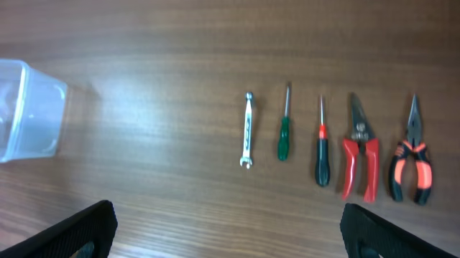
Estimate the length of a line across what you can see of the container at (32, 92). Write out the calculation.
Actual size ≈ 16.8 cm
Edge pixels: (33, 69), (33, 158)
Size in the image = 158 - 69 = 89 px
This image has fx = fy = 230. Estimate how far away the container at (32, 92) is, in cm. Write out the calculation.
Distance = focal length · actual size / size in the image = 230 · 16.8 / 89 = 43.4 cm
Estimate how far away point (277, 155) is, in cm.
39.8
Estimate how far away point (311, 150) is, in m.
0.39
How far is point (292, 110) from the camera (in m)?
0.40
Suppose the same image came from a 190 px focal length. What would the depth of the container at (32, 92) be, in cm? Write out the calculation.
Distance = focal length · actual size / size in the image = 190 · 16.8 / 89 = 35.9 cm
